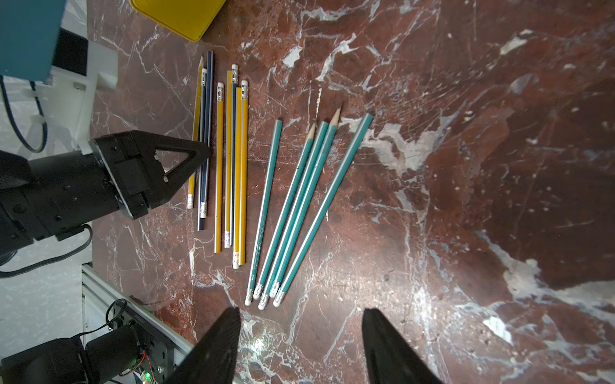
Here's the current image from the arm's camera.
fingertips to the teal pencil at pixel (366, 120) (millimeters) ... 134
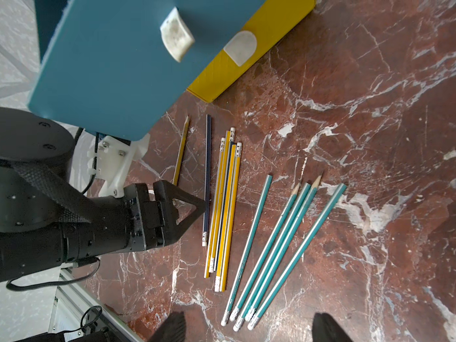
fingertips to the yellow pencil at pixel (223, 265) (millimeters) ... 202
